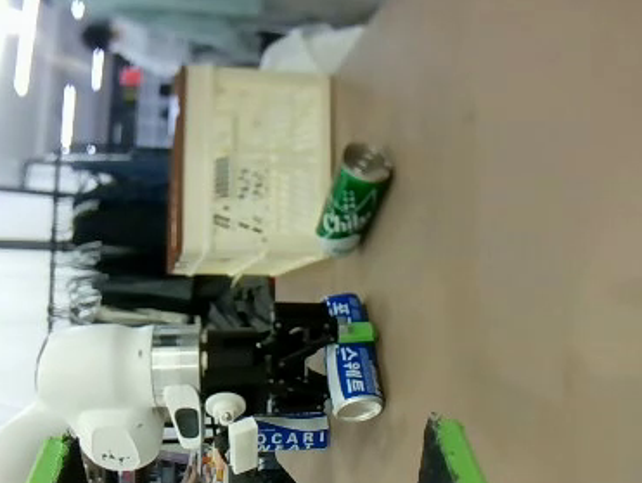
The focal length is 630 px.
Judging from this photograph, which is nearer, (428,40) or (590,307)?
(590,307)

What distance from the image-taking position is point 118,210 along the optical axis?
1.94 m

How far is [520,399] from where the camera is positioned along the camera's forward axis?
0.39 metres

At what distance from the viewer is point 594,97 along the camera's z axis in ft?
1.08

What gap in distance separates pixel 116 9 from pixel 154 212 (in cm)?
64.5

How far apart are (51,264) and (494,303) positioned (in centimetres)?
211.8

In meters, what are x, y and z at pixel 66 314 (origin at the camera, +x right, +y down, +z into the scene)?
(-0.909, 0.264, 2.127)

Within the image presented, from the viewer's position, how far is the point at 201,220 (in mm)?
786

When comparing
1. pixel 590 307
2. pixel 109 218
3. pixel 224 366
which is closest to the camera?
pixel 590 307

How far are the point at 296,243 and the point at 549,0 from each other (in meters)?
0.51

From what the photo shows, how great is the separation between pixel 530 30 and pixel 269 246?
49.3 centimetres

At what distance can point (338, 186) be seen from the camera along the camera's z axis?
0.65 meters

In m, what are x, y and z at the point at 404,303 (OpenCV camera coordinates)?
(0.080, 0.059, 0.598)

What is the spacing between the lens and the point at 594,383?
321 millimetres

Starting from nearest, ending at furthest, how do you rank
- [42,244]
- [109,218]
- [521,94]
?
[521,94] < [109,218] < [42,244]

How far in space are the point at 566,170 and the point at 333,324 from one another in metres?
0.34

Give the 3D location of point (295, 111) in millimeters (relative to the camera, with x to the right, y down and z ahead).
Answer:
(-32, -172, 825)

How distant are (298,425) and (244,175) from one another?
33.4cm

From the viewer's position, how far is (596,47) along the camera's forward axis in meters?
0.33

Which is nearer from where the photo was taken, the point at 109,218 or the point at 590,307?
the point at 590,307

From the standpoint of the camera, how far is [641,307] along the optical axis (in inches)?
11.47

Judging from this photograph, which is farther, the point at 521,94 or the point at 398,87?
the point at 398,87

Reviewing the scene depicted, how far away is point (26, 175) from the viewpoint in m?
4.29
